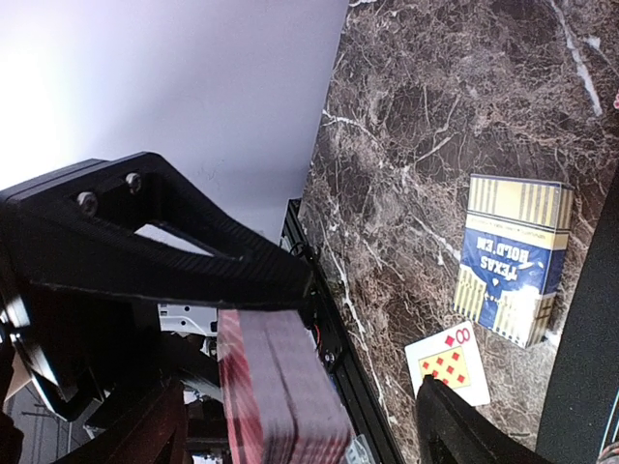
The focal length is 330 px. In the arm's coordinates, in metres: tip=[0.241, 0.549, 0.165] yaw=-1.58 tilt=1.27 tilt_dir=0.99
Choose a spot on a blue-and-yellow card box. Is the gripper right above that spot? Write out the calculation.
Blue-and-yellow card box: at (516, 232)
Spot straight below the gripper: (550, 332)
Error right in the picture: about -0.013 m
Error up in the picture: about 0.057 m
Picture right, in the arm's axes = (cos(yaw), sin(yaw)) = (cos(-1.58), sin(-1.58)) = (-0.009, -1.000)
Picture up, in the arm's axes = (-sin(yaw), cos(yaw)) = (1.000, -0.009)
Move = error right * picture right + error up * picture up = -0.013 * (-0.009, -1.000) + 0.057 * (1.000, -0.009) = (0.057, 0.012) m
Goal = tip + move = (0.241, 0.549) + (0.057, 0.012) = (0.298, 0.561) m
Distance to move = sqrt(0.057^2 + 0.012^2) = 0.058 m
Lined up (within 0.02 m)? 0.058 >= 0.02, so no
